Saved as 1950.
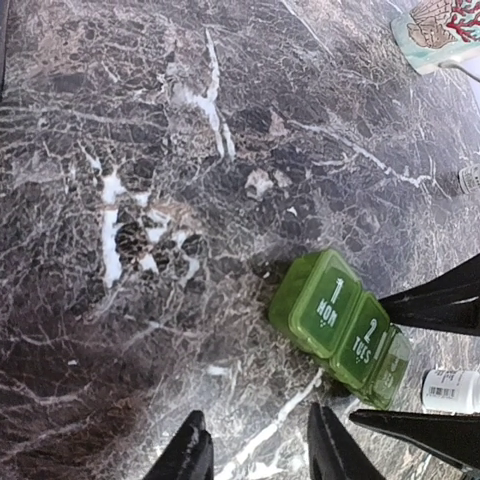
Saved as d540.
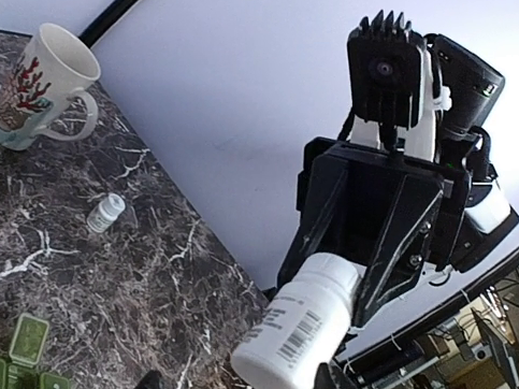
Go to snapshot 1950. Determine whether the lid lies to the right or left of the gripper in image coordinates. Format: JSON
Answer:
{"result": "right"}
